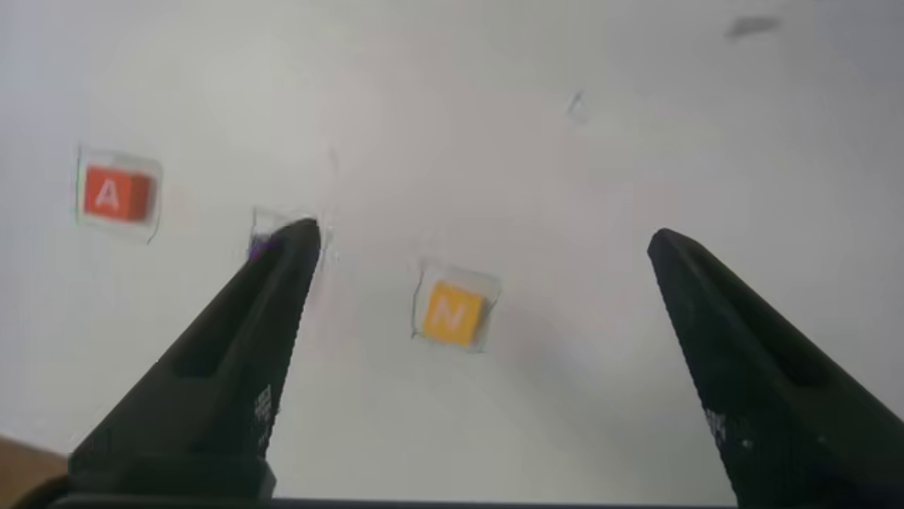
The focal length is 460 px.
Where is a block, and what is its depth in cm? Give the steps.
Pixel: (117, 190)
Edges: (113, 218), (119, 170)
Size in pixels = √((119 − 113)² + (218 − 170)²) = 48 px
Actual size ≈ 2.9 cm
Depth = focal length × actual size / size in pixels = 460 × 2.9 / 48 = 27.8 cm
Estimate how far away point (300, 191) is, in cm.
28.3
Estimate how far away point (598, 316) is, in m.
0.276
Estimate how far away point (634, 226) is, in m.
0.270
